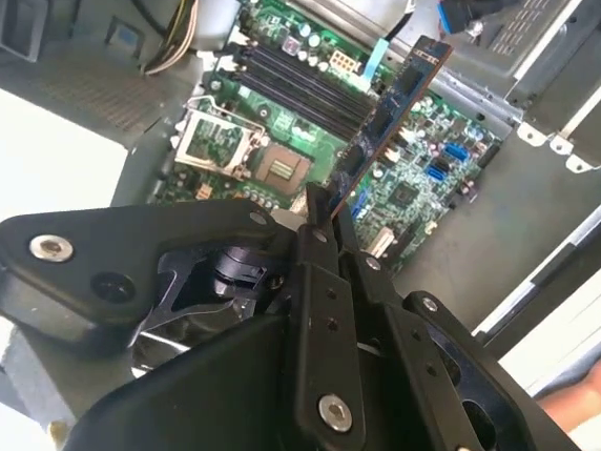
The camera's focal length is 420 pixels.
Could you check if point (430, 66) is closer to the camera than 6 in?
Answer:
Yes
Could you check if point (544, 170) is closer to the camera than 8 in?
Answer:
No
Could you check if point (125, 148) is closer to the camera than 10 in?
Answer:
Yes
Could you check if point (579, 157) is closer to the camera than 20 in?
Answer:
Yes
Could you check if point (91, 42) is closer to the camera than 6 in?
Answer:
No
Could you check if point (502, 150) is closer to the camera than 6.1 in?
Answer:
No
